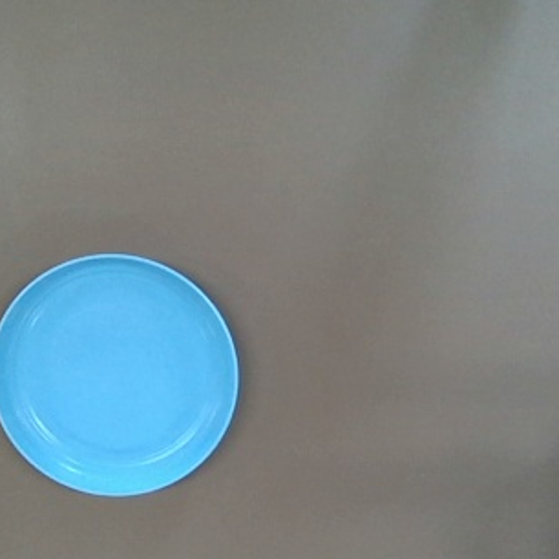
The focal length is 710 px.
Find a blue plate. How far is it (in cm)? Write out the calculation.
Pixel: (112, 360)
Edges: (104, 494), (124, 254)
Size in pixels = sqrt((124 - 104)^2 + (494 - 254)^2) = 241 px
Actual size: about 20.1 cm
Distance from the camera = focal length * actual size / size in pixels = 710 * 20.1 / 241 = 59.2 cm
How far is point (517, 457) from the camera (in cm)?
60.1
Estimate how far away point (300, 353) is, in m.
0.585
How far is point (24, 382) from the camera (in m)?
0.583
